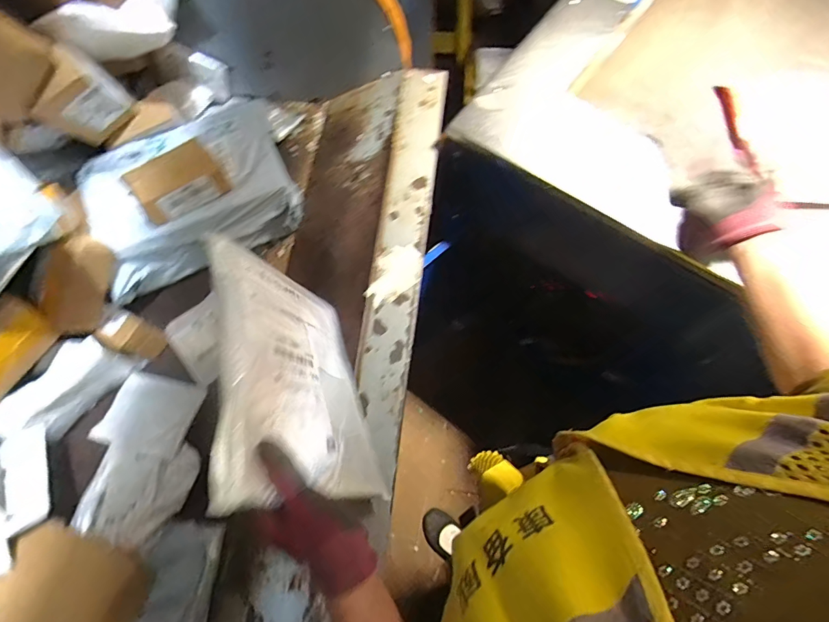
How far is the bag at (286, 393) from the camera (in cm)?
44.3
